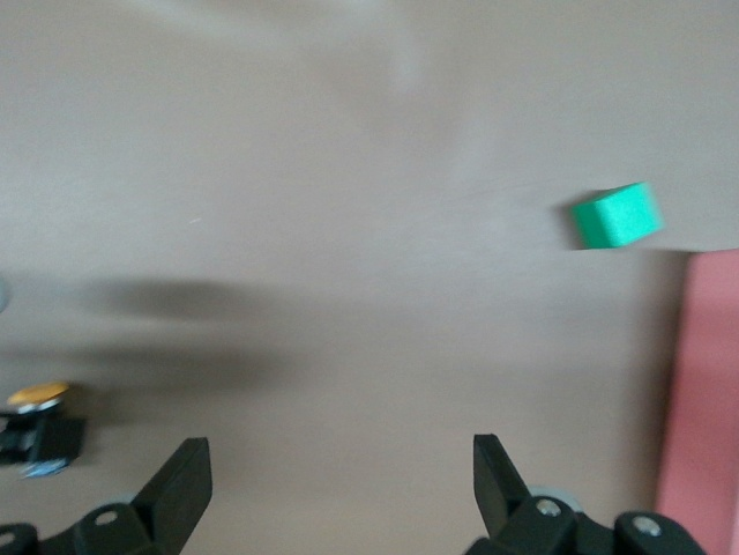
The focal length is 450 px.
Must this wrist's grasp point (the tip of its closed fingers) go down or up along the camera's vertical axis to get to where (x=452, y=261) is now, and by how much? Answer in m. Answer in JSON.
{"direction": "up", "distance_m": 0.077}

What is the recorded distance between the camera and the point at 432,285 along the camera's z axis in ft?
1.485

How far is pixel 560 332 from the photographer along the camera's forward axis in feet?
1.539

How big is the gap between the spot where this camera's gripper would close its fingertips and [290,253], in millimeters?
294

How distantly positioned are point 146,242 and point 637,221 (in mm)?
465

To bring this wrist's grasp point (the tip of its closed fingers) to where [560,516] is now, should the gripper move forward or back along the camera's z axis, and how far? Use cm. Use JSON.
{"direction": "back", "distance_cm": 6.4}

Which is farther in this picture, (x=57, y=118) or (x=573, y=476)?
(x=573, y=476)

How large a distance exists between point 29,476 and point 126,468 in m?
0.087

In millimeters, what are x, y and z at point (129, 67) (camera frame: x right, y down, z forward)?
(-226, -197, 412)

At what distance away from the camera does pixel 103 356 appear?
0.422 metres

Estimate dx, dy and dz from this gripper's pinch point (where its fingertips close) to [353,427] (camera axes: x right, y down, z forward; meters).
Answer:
(-0.008, 0.090, 0.288)

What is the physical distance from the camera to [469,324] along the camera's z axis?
18.07 inches

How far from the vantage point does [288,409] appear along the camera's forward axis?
444mm

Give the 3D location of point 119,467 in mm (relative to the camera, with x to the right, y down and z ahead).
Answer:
(-245, 183, 429)

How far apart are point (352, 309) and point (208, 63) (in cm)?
27.2

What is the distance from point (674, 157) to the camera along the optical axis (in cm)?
47.2

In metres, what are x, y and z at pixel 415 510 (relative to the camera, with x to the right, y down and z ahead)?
(0.045, 0.241, 0.464)

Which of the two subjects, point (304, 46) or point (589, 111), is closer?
point (304, 46)

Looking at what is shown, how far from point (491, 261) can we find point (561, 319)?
0.099 metres

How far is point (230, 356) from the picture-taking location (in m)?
0.435

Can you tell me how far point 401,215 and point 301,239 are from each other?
0.101m

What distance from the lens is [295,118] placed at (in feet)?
1.412

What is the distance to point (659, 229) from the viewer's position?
474 millimetres

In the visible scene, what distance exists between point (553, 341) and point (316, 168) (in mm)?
302

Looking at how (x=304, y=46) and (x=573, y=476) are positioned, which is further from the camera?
(x=573, y=476)
